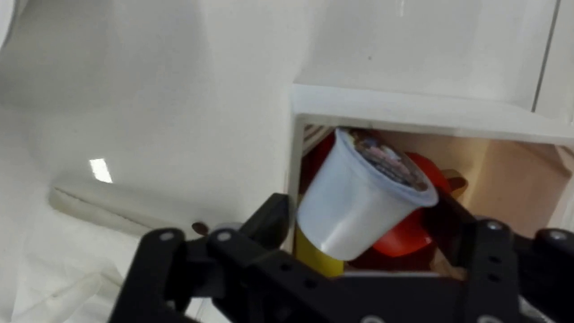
1. the depth at the small white cup-shaped pod at (359, 202)?
A. 2.9 centimetres B. 13.5 centimetres C. 6.3 centimetres
B
2. Measure the straight-line distance from the small white cup-shaped pod at (359, 202) to the spot at (456, 42).
A. 11.5 centimetres B. 6.2 centimetres
A
3. Now find how far the pale wooden box at (403, 105) is from the spot at (523, 206).
A. 3.8 centimetres B. 1.8 centimetres C. 0.9 centimetres D. 8.0 centimetres
D
4. Quick one: depth of the spot at (456, 42)?
A. 91.7 centimetres B. 53.6 centimetres C. 18.3 centimetres D. 31.3 centimetres
C
5. The pale wooden box at (403, 105) and the spot at (391, 185): which one is nearer to the camera?
A. the spot at (391, 185) B. the pale wooden box at (403, 105)
A
6. What distance is the spot at (456, 33) from the camera at?
A. 18.1 centimetres B. 8.8 centimetres
A
